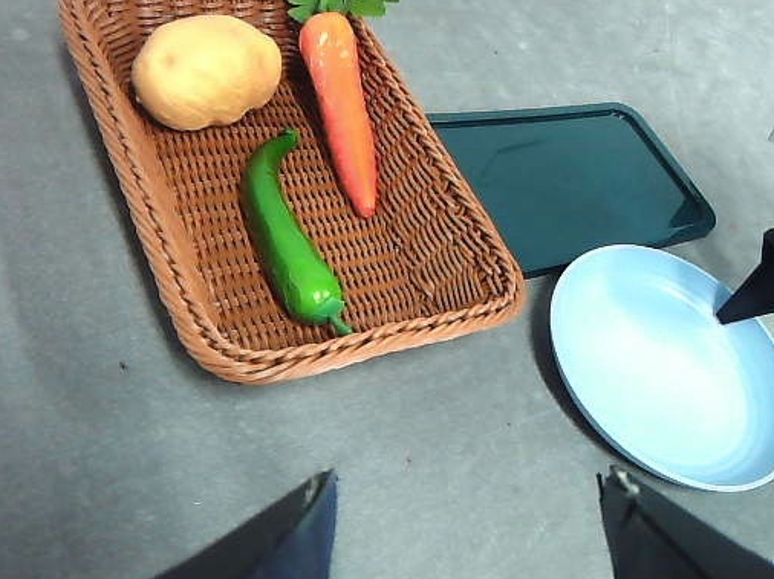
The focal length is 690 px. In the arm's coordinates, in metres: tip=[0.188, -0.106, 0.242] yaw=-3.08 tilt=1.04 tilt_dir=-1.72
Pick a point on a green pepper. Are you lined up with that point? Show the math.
Green pepper: at (285, 234)
Spot straight below the gripper: below the picture
Gap right in the picture ≈ -0.047 m
Gap up in the picture ≈ 0.236 m
Picture right, in the arm's axes = (cos(yaw), sin(yaw)) = (cos(-3.08), sin(-3.08)) = (-0.998, -0.062)
Picture up, in the arm's axes = (-sin(yaw), cos(yaw)) = (0.062, -0.998)
Move = gap right × picture right + gap up × picture up = -0.047 × (-0.998, -0.062) + 0.236 × (0.062, -0.998) = (0.062, -0.233) m
Goal = tip + move = (0.188, -0.106) + (0.062, -0.233) = (0.250, -0.339) m
Distance to move = √(0.062² + (-0.233)²) = 0.241 m
Lined up (within 0.02 m)? 0.241 ≥ 0.02, so no
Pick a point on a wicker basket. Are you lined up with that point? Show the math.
Wicker basket: at (369, 339)
Spot straight below the gripper: below the picture
Gap right in the picture ≈ 0.004 m
Gap up in the picture ≈ 0.163 m
Picture right, in the arm's axes = (cos(yaw), sin(yaw)) = (cos(-3.08), sin(-3.08)) = (-0.998, -0.062)
Picture up, in the arm's axes = (-sin(yaw), cos(yaw)) = (0.062, -0.998)
Move = gap right × picture right + gap up × picture up = 0.004 × (-0.998, -0.062) + 0.163 × (0.062, -0.998) = (0.006, -0.163) m
Goal = tip + move = (0.188, -0.106) + (0.006, -0.163) = (0.194, -0.269) m
Distance to move = √(0.006² + (-0.163)²) = 0.163 m
Lined up (within 0.02 m)? 0.163 ≥ 0.02, so no
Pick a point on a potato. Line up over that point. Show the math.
Potato: at (207, 69)
Spot straight below the gripper: below the picture
Gap right in the picture ≈ -0.109 m
Gap up in the picture ≈ 0.327 m
Picture right, in the arm's axes = (cos(yaw), sin(yaw)) = (cos(-3.08), sin(-3.08)) = (-0.998, -0.062)
Picture up, in the arm's axes = (-sin(yaw), cos(yaw)) = (0.062, -0.998)
Move = gap right × picture right + gap up × picture up = -0.109 × (-0.998, -0.062) + 0.327 × (0.062, -0.998) = (0.129, -0.320) m
Goal = tip + move = (0.188, -0.106) + (0.129, -0.320) = (0.317, -0.426) m
Distance to move = √(0.129² + (-0.320)²) = 0.345 m
Already lined up (within 0.02 m)? 0.345 ≥ 0.02, so no
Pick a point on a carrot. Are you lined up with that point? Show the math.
Carrot: at (344, 106)
Spot straight below the gripper: below the picture
Gap right in the picture ≈ -0.028 m
Gap up in the picture ≈ 0.347 m
Picture right, in the arm's axes = (cos(yaw), sin(yaw)) = (cos(-3.08), sin(-3.08)) = (-0.998, -0.062)
Picture up, in the arm's axes = (-sin(yaw), cos(yaw)) = (0.062, -0.998)
Move = gap right × picture right + gap up × picture up = -0.028 × (-0.998, -0.062) + 0.347 × (0.062, -0.998) = (0.049, -0.345) m
Goal = tip + move = (0.188, -0.106) + (0.049, -0.345) = (0.237, -0.451) m
Distance to move = √(0.049² + (-0.345)²) = 0.348 m
Lined up (within 0.02 m)? 0.348 ≥ 0.02, so no
